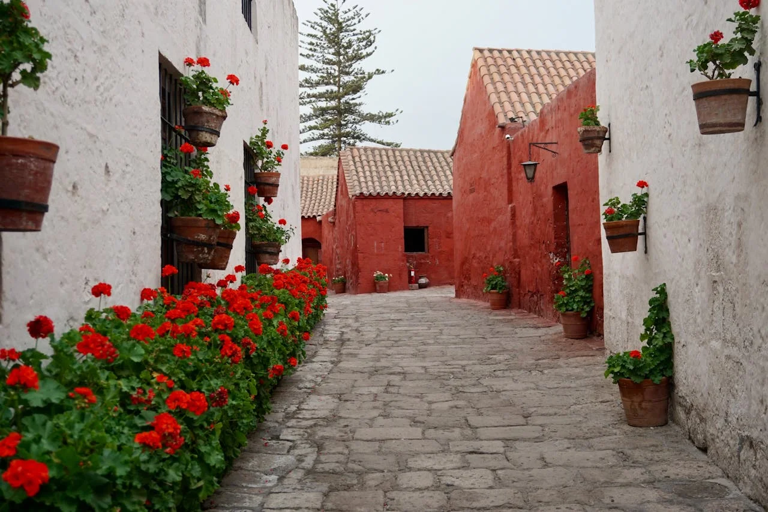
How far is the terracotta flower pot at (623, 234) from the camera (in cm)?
596.5
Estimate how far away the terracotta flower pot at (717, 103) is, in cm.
372.3
